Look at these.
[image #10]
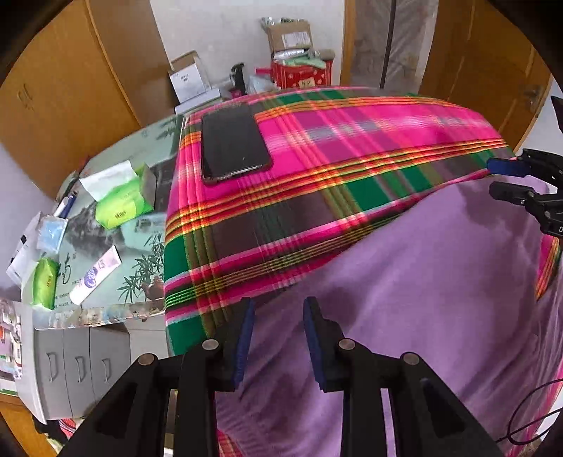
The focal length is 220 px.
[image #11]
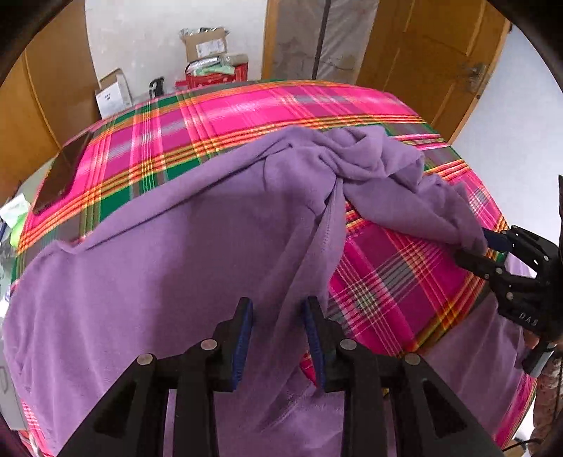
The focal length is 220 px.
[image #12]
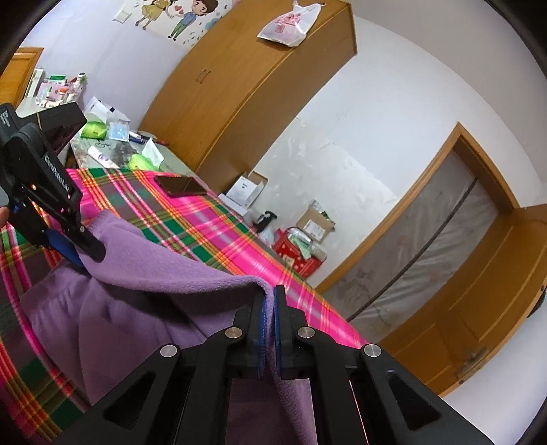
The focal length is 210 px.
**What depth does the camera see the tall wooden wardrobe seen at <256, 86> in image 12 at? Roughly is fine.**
0.90 metres or so.

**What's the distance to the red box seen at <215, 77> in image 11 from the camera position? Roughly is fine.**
Close to 0.70 metres.

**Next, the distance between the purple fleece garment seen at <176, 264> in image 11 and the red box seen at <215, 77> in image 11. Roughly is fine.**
Looks like 0.97 metres.

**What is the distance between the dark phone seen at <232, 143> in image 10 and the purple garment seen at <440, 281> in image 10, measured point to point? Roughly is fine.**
Around 0.26 metres, point to point.

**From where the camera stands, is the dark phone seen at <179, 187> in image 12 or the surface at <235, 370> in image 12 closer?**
I'd say the surface at <235, 370> in image 12.

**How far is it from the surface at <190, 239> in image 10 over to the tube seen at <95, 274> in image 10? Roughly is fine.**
Around 0.31 metres, point to point.

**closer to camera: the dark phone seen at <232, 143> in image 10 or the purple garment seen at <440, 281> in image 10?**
The purple garment.

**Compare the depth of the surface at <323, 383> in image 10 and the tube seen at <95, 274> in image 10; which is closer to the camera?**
the surface at <323, 383> in image 10

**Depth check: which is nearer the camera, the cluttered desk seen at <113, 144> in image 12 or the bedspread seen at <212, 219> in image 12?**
It looks like the bedspread is nearer.

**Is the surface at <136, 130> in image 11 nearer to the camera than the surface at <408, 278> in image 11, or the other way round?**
The surface at <408, 278> in image 11 sits closer.

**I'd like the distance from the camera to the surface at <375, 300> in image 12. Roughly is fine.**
1.61 metres.

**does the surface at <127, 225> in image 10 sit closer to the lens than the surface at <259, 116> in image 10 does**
no

